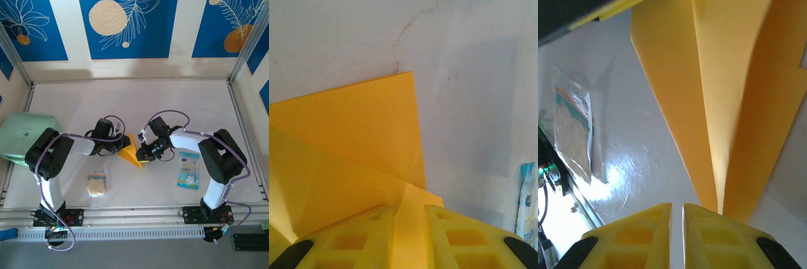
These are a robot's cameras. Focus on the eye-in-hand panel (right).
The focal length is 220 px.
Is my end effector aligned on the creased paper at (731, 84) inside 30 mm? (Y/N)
N
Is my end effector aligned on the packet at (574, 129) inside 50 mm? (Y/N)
N
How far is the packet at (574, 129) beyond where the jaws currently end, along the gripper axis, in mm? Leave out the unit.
150
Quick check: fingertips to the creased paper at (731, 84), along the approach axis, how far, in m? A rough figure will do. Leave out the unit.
0.02
